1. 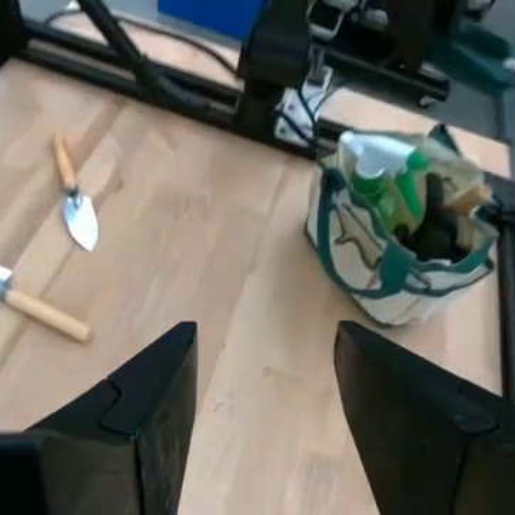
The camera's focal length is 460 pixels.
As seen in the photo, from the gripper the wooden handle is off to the left.
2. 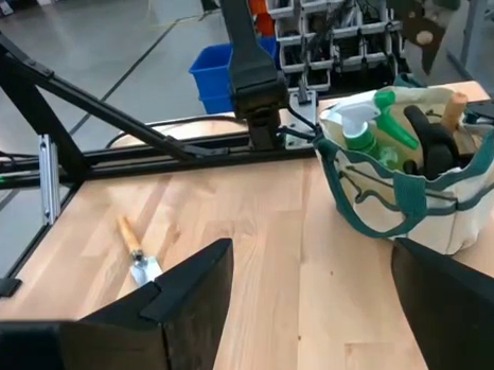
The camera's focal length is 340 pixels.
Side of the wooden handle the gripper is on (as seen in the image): left
